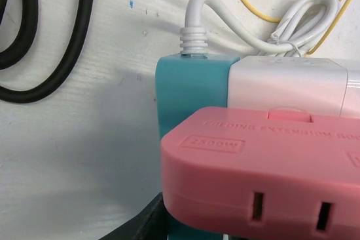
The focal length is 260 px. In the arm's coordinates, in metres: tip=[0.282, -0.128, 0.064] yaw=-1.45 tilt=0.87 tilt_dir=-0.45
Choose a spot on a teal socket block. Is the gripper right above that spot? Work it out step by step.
Teal socket block: pixel (192, 92)
Where the gripper would land: (161, 176)
Error right in the picture ~ -0.021 m, after correcting for the viewing angle (in raw pixels, the point is right of the landing spot)
Error up in the picture ~ 0.055 m
Picture right, in the arm's axes = (cos(yaw), sin(yaw)) = (cos(-1.45), sin(-1.45)) = (0.121, -0.993)
Picture up, in the arm's axes = (-sin(yaw), cos(yaw)) = (0.993, 0.121)
Move = error right * picture right + error up * picture up = -0.021 * (0.121, -0.993) + 0.055 * (0.993, 0.121) = (0.052, 0.028) m
New position = tip + move = (0.282, -0.128) + (0.052, 0.028) = (0.334, -0.100) m
Distance to move = sqrt(0.052**2 + 0.028**2) = 0.059 m
Lined up (within 0.02 m)? 0.059 >= 0.02, so no
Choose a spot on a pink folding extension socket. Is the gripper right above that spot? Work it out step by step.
Pink folding extension socket: pixel (288, 172)
Where the gripper would land: (161, 176)
Error right in the picture ~ -0.025 m, after correcting for the viewing angle (in raw pixels, the point is right of the landing spot)
Error up in the picture ~ 0.032 m
Picture right, in the arm's axes = (cos(yaw), sin(yaw)) = (cos(-1.45), sin(-1.45)) = (0.121, -0.993)
Picture up, in the arm's axes = (-sin(yaw), cos(yaw)) = (0.993, 0.121)
Move = error right * picture right + error up * picture up = -0.025 * (0.121, -0.993) + 0.032 * (0.993, 0.121) = (0.029, 0.029) m
New position = tip + move = (0.282, -0.128) + (0.029, 0.029) = (0.311, -0.099) m
Distance to move = sqrt(0.029**2 + 0.029**2) = 0.041 m
Lined up (within 0.02 m)? 0.041 >= 0.02, so no
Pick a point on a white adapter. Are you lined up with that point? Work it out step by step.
White adapter: pixel (288, 86)
Where the gripper would land: (161, 176)
Error right in the picture ~ 0.005 m
Error up in the picture ~ 0.057 m
Picture right, in the arm's axes = (cos(yaw), sin(yaw)) = (cos(-1.45), sin(-1.45)) = (0.121, -0.993)
Picture up, in the arm's axes = (-sin(yaw), cos(yaw)) = (0.993, 0.121)
Move = error right * picture right + error up * picture up = 0.005 * (0.121, -0.993) + 0.057 * (0.993, 0.121) = (0.057, 0.002) m
New position = tip + move = (0.282, -0.128) + (0.057, 0.002) = (0.339, -0.126) m
Distance to move = sqrt(0.057**2 + 0.002**2) = 0.057 m
Lined up (within 0.02 m)? 0.057 >= 0.02, so no
